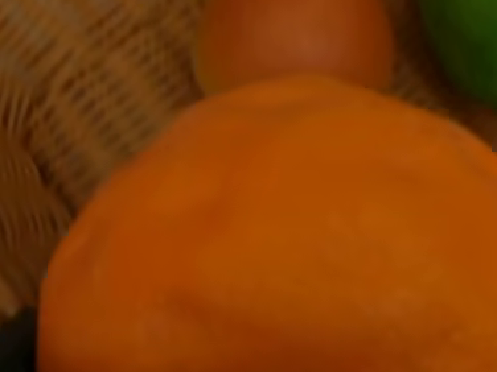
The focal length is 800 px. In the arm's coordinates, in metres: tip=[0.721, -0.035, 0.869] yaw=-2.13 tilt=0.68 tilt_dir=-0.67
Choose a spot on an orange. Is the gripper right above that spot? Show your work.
Orange: at (307, 264)
Where the gripper would land: (307, 331)
Gap right in the image ≈ -0.005 m
Gap up in the image ≈ 0.005 m
Image right, in the arm's axes = (cos(yaw), sin(yaw)) = (cos(-2.13), sin(-2.13)) = (-0.531, -0.848)
Image up, in the arm's axes = (-sin(yaw), cos(yaw)) = (0.848, -0.531)
Move = gap right × image right + gap up × image up = -0.005 × (-0.531, -0.848) + 0.005 × (0.848, -0.531) = (0.007, 0.002) m
Goal = tip + move = (0.721, -0.035) + (0.007, 0.002) = (0.728, -0.033) m
Distance to move = √(0.007² + 0.002²) = 0.007 m
Lined up (within 0.02 m)? 0.007 < 0.02, so yes
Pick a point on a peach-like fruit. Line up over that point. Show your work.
Peach-like fruit: at (294, 21)
Where the gripper would land: (307, 331)
Gap right in the image ≈ 0.008 m
Gap up in the image ≈ 0.091 m
Image right, in the arm's axes = (cos(yaw), sin(yaw)) = (cos(-2.13), sin(-2.13)) = (-0.531, -0.848)
Image up, in the arm's axes = (-sin(yaw), cos(yaw)) = (0.848, -0.531)
Move = gap right × image right + gap up × image up = 0.008 × (-0.531, -0.848) + 0.091 × (0.848, -0.531) = (0.073, -0.055) m
Goal = tip + move = (0.721, -0.035) + (0.073, -0.055) = (0.794, -0.090) m
Distance to move = √(0.073² + (-0.055)²) = 0.091 m
Lined up before moving (within 0.02 m)? 0.091 ≥ 0.02, so no
